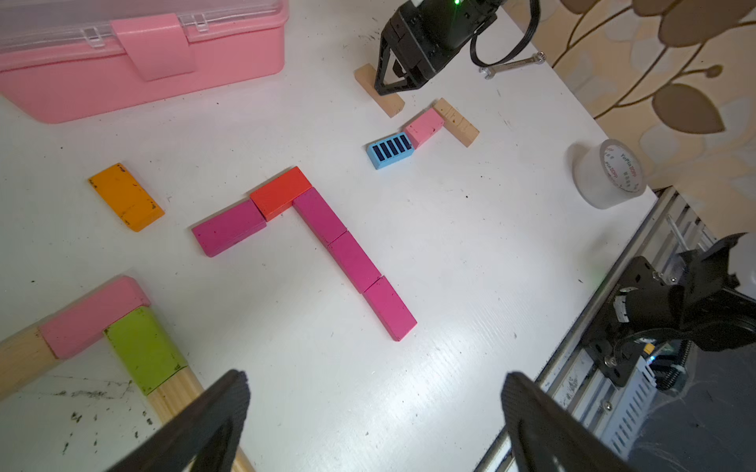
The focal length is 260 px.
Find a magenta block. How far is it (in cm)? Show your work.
Position in the image: (229, 227)
Edges: (221, 212), (238, 242)
Span in the image = √((238 - 221)² + (242 - 212)²) = 34 px
Real span ≈ 3.2 cm
Distance = focal length × real span / span in the image = 260 × 3.2 / 34 = 24.5 cm
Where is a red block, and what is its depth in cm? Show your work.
Position in the image: (280, 192)
Edges: (258, 208), (305, 176)
Span in the image = √((305 - 258)² + (208 - 176)²) = 57 px
Real span ≈ 5.8 cm
Distance = focal length × real span / span in the image = 260 × 5.8 / 57 = 26.5 cm
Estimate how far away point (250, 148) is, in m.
0.298
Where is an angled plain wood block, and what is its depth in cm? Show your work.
Position in the image: (456, 122)
Edges: (433, 102), (474, 140)
Span in the image = √((474 - 433)² + (140 - 102)²) = 56 px
Real span ≈ 7.8 cm
Distance = focal length × real span / span in the image = 260 × 7.8 / 56 = 36.2 cm
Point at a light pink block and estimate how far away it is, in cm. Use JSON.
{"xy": [94, 316], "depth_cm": 20.9}
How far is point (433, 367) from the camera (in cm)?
28.1
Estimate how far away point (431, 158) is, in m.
0.363
